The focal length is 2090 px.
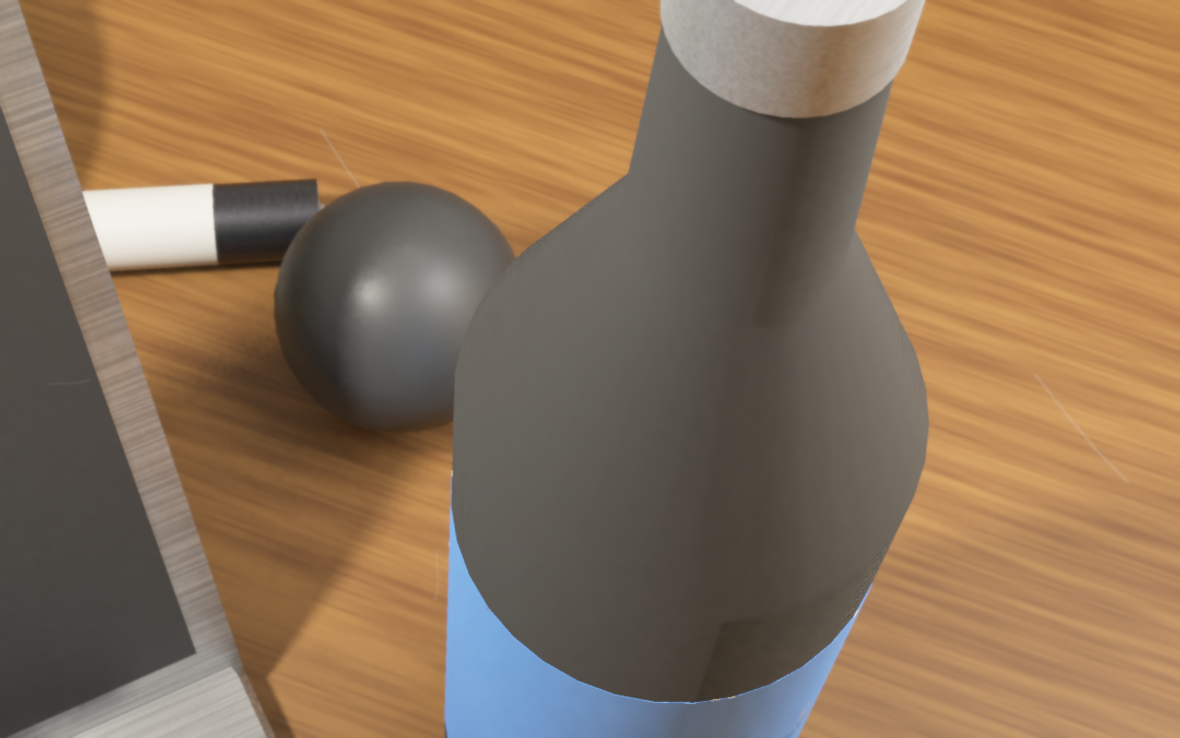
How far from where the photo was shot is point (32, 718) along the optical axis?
0.468m

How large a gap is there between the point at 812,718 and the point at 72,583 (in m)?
0.178

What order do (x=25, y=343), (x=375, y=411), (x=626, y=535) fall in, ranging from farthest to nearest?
(x=375, y=411), (x=25, y=343), (x=626, y=535)

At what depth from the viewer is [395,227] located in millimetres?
490

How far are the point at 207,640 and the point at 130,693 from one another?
21 mm

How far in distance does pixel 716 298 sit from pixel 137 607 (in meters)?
0.230

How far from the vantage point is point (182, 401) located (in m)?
0.534

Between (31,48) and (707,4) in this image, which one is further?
(31,48)

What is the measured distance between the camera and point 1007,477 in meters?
0.540

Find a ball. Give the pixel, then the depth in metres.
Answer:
(385,302), 0.484 metres

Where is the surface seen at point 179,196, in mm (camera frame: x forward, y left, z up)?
(539, 106, 45)

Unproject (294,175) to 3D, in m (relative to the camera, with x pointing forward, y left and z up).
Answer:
(0.569, 0.080, 0.052)

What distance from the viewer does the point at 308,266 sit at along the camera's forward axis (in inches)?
19.43

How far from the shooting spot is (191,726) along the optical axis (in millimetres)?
481

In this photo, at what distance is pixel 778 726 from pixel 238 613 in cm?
17.5

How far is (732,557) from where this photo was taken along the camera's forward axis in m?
0.307

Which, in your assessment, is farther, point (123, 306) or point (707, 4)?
point (123, 306)

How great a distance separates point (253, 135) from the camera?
1.883ft
